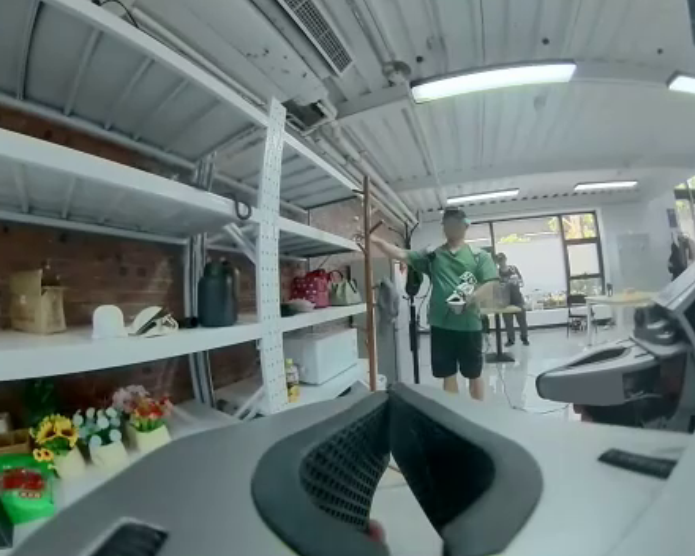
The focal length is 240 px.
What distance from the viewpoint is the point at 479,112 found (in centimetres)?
194.2

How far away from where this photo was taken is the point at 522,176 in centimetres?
280.0

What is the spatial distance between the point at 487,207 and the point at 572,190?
1.98m

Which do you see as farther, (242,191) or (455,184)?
(455,184)

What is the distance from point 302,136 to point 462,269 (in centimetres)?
171.4

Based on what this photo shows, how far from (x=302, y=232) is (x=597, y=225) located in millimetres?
6486

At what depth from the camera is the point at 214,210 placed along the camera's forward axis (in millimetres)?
706

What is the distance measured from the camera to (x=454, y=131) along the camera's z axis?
7.597ft

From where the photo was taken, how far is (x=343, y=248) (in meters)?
1.79

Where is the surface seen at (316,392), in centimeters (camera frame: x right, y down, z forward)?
(-17.3, 60.2, 119.3)

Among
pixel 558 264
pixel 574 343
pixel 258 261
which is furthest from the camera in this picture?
pixel 558 264

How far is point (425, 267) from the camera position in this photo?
1.72 m

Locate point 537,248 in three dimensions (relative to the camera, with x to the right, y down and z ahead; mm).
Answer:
(4288, -676, 4331)

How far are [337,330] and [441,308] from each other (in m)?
0.73

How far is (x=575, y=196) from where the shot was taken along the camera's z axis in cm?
379.9

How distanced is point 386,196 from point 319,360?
2791mm

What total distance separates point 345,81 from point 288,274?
5.602ft

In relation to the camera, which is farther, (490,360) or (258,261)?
(490,360)

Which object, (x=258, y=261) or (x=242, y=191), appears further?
(x=242, y=191)

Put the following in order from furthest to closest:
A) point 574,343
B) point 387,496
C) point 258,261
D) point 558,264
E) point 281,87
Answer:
1. point 558,264
2. point 574,343
3. point 281,87
4. point 387,496
5. point 258,261

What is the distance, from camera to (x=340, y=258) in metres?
2.69

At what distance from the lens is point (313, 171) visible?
4.462 feet

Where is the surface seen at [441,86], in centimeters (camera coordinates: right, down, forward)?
(58.6, -130.3, 125.0)
